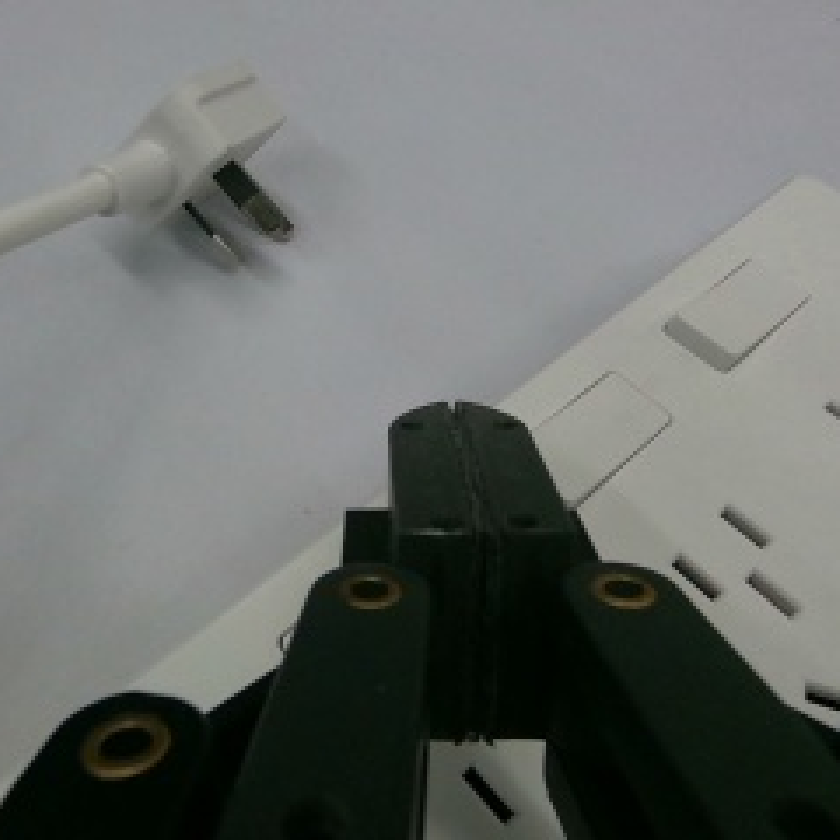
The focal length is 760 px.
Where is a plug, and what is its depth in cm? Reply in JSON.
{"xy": [183, 152], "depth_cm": 15.6}
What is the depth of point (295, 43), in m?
0.240
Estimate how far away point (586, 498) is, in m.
0.118
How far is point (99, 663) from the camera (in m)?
0.128
